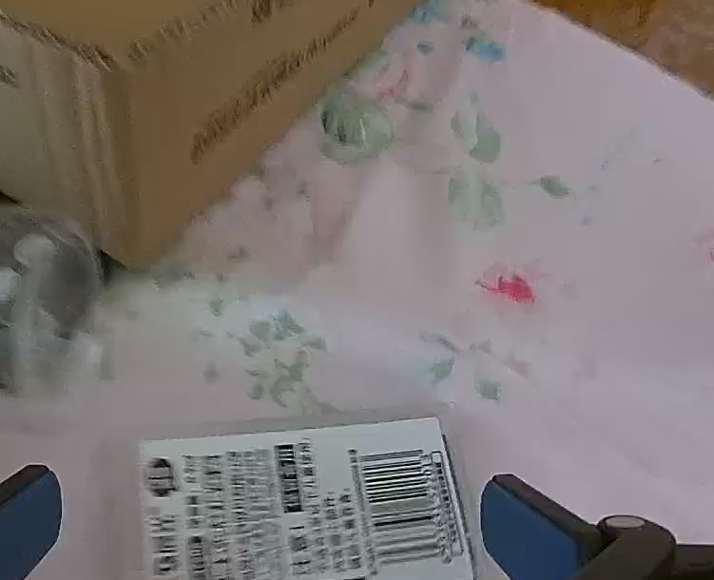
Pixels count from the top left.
So how far is the surface at (341, 353) from the surface at (206, 264)? -> 49 millimetres.
Depth estimate for the surface at (503, 536), please. -> 125 millimetres.
Check whether the distance from the camera to the surface at (341, 353) is below 430 millimetres. -> Yes.
Which object lies further away from the lens, the surface at (206, 264) or the surface at (239, 485)? -> The surface at (206, 264).
